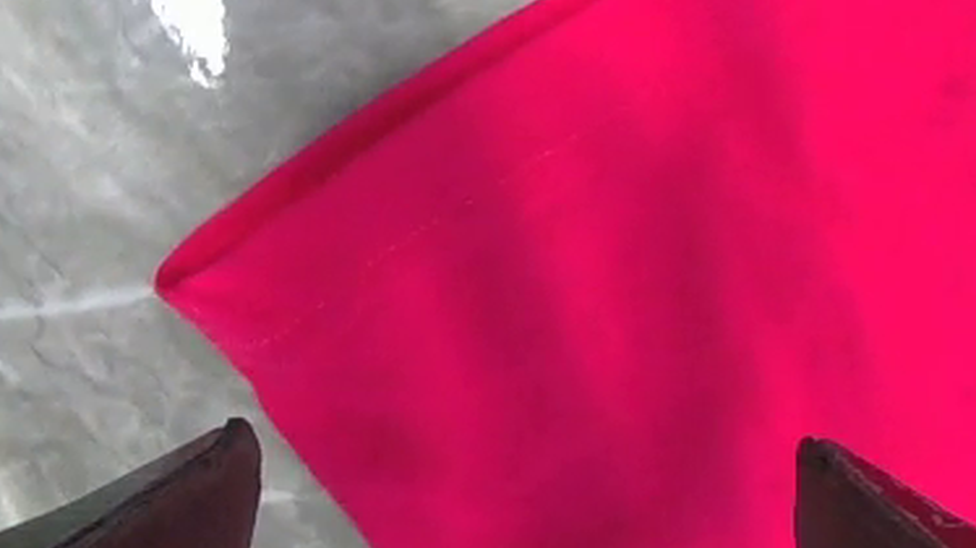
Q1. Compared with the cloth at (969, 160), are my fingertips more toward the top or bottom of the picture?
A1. The fingertips are nearer the bottom of the picture than the cloth at (969, 160).

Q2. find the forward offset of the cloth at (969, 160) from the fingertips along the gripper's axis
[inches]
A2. 2.4 in.

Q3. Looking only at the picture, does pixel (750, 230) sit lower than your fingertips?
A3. No.

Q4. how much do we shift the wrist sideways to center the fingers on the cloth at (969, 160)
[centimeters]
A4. Roughly 7.9 cm to the right for the cloth at (969, 160).

